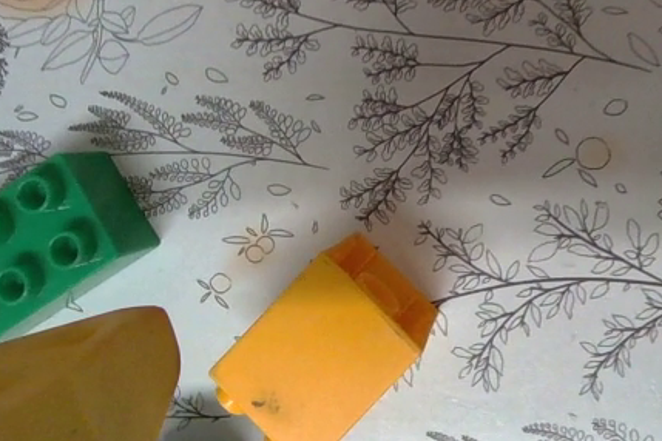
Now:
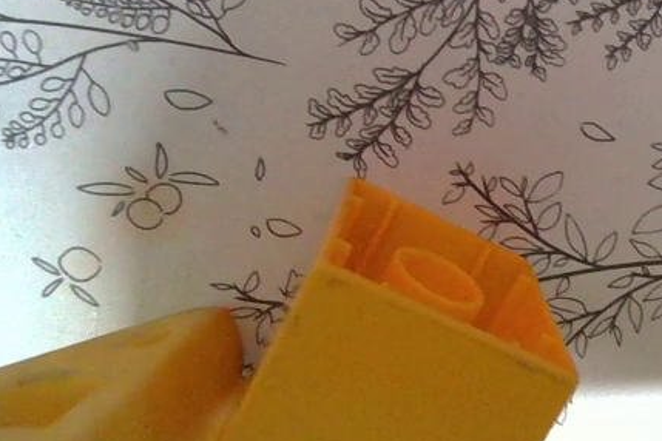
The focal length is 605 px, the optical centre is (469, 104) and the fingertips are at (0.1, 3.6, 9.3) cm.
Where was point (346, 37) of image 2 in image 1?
[359, 153]
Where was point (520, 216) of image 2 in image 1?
[459, 251]
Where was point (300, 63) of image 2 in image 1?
[336, 168]
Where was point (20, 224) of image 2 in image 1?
[193, 261]
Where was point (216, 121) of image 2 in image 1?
[293, 201]
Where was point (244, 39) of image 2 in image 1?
[308, 156]
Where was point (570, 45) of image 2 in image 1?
[480, 151]
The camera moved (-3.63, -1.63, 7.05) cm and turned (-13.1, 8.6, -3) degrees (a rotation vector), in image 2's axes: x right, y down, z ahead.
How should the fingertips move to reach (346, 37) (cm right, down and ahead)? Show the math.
In image 1: (359, 153)
Lens distortion: small
Corrected for the turn = (359, 153) rotated by (13.1, -8.6, 3) degrees = (261, 4)
Parallax in x = 261 - 346 = -85 px
Pixels from centre = 261 - 469 = -208 px
Depth = (focal length * move right - pixels from centre * move ahead) / parallax = (605 * (-3.63) - (-208) * 7.05) / (-85) = (-2196.15 - (-1466.4)) / (-85) = -729.75 / (-85) = 8.6 cm
Right of the camera = (x - centre x) * depth / focal length = (346 - 469) * 8.6 / 605 = -1.7 cm
Down from the camera = (y - centre y) * depth / focal length = (37 - 104) * 8.6 / 605 = -1.0 cm
From the fingertips = (right, down, depth) - fingertips = (-1.7, -1.0, 8.6) - (0.1, 3.6, 9.3) = (-1.8, -4.6, -0.7) cm
If I closed now, would that point be between the fingertips? no
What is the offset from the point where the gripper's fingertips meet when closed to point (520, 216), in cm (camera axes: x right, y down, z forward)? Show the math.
In image 1: (459, 251)
Lens distortion: small
Corrected for the turn = (459, 251) rotated by (13.1, -8.6, 3) degrees = (364, 108)
Parallax in x = 364 - 520 = -156 px
Pixels from centre = 364 - 469 = -105 px
Depth = (focal length * move right - pixels from centre * move ahead) / parallax = (605 * (-3.63) - (-105) * 7.05) / (-156) = (-2196.15 - (-740.25)) / (-156) = -1455.9 / (-156) = 9.3 cm
Right of the camera = (x - centre x) * depth / focal length = (520 - 469) * 9.3 / 605 = 0.8 cm
Down from the camera = (y - centre y) * depth / focal length = (216 - 104) * 9.3 / 605 = 1.7 cm
From the fingertips = (right, down, depth) - fingertips = (0.8, 1.7, 9.3) - (0.1, 3.6, 9.3) = (0.7, -1.9, 0.0) cm
If I closed now, would that point be between the fingertips? maybe
